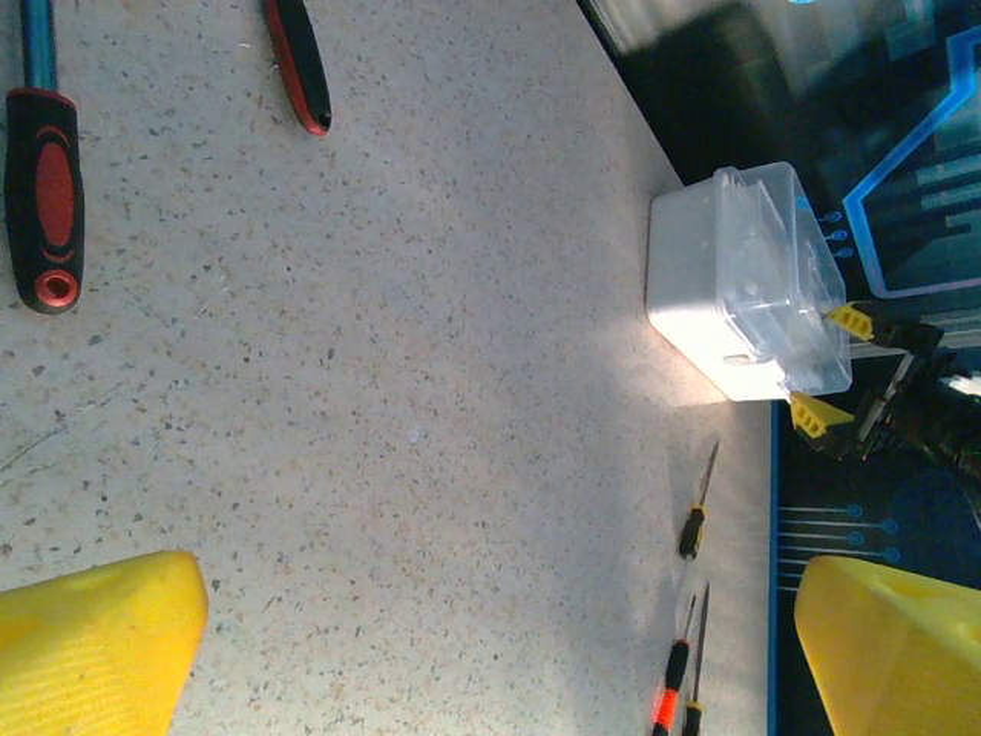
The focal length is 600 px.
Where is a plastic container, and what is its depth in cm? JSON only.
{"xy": [744, 279], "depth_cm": 50.3}
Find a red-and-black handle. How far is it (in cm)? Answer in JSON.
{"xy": [42, 190], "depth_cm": 17.5}
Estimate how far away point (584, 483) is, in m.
0.430
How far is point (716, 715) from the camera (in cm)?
57.5
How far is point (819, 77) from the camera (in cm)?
55.3
